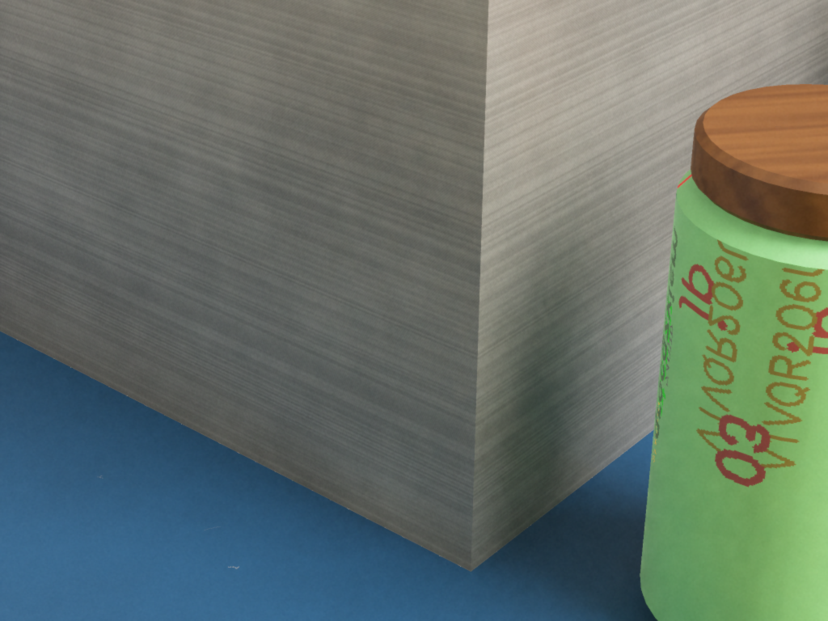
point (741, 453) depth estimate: 41.9 cm
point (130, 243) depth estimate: 54.7 cm
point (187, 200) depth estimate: 51.9 cm
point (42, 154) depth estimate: 56.1 cm
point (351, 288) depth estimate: 48.3 cm
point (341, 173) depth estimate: 46.8 cm
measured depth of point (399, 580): 49.2 cm
